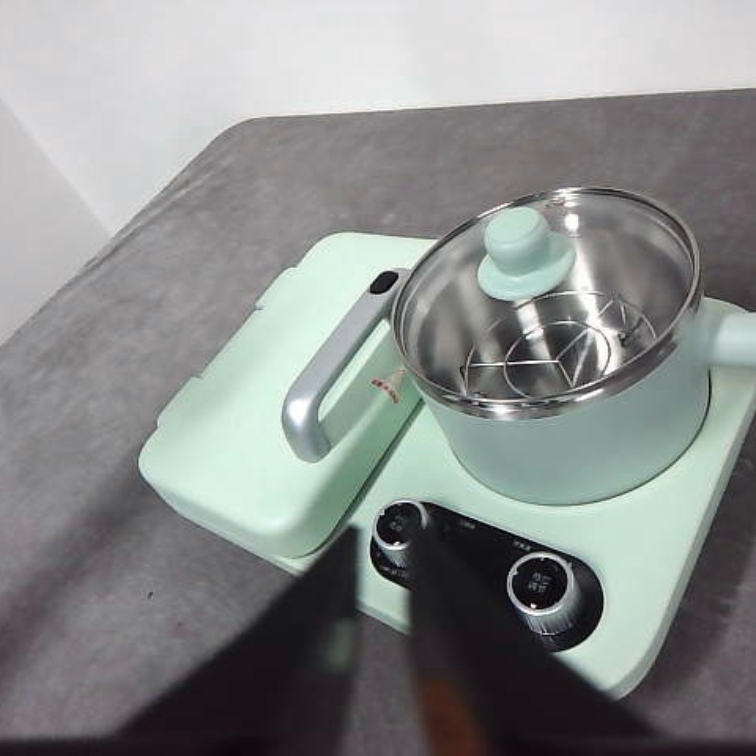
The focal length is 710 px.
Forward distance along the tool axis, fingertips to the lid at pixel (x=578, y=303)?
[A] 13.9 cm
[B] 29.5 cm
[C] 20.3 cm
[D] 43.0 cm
B
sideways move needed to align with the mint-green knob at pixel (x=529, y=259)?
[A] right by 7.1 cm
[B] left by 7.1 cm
A
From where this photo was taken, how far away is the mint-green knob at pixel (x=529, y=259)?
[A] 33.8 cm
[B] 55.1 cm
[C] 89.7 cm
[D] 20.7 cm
A
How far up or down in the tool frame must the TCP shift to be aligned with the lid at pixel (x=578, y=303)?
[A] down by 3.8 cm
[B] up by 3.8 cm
A
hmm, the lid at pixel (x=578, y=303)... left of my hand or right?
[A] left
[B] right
B
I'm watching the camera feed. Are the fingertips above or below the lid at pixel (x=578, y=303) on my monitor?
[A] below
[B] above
A
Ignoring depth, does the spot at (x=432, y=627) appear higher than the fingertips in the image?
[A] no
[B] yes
A
